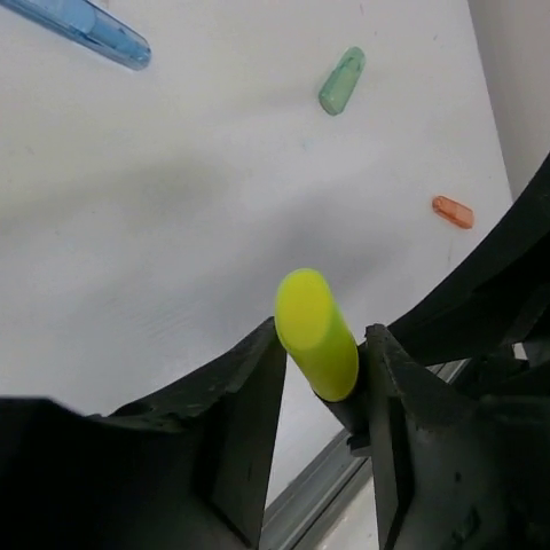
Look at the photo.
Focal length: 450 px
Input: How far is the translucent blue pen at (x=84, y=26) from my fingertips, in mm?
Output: 248 mm
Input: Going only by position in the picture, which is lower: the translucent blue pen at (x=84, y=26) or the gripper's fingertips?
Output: the gripper's fingertips
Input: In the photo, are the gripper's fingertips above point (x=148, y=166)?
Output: no
